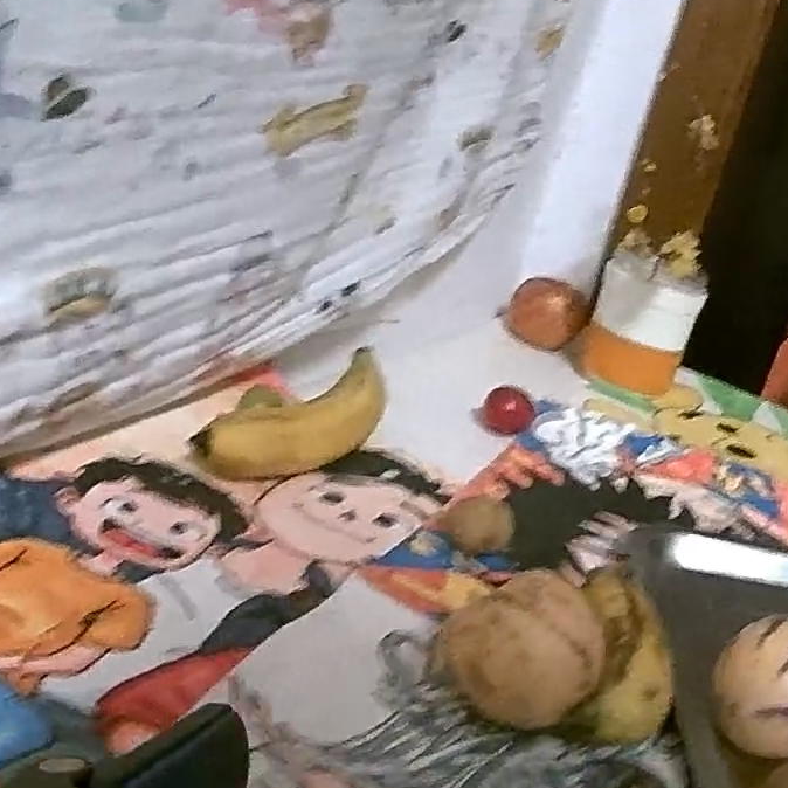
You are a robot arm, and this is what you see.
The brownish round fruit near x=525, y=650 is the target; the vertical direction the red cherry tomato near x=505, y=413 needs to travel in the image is down.
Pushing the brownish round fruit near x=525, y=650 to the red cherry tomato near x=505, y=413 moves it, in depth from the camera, farther
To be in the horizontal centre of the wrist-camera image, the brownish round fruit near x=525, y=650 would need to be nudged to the left.
